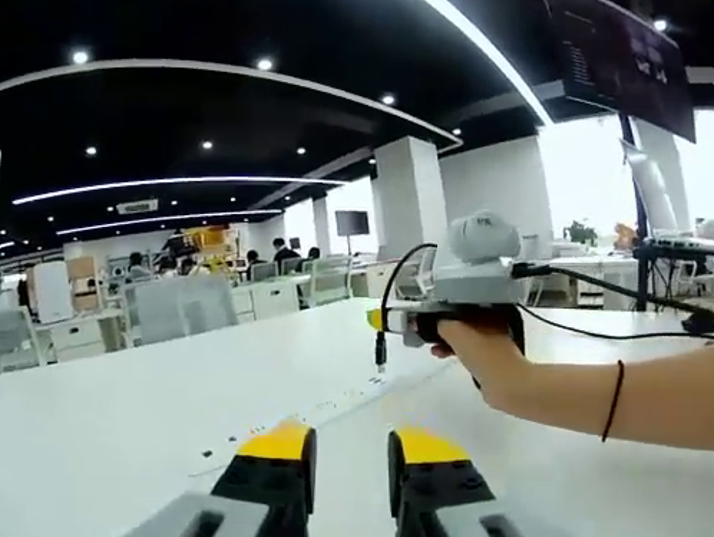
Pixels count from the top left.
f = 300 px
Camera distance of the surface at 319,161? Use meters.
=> 5.222 meters
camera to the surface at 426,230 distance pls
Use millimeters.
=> 4112 millimeters
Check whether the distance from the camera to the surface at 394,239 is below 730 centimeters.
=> yes
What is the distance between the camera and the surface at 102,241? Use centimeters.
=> 450.6 centimeters
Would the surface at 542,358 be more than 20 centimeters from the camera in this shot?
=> yes
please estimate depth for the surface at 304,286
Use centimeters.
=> 270.2 centimeters
